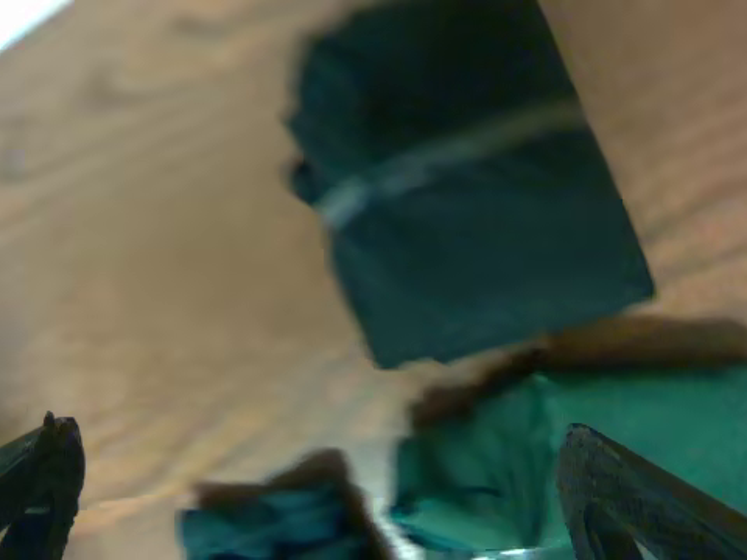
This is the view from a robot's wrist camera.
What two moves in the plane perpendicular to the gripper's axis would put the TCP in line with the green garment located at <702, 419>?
right by 0.153 m, down by 0.063 m

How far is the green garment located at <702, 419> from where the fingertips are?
0.187 m

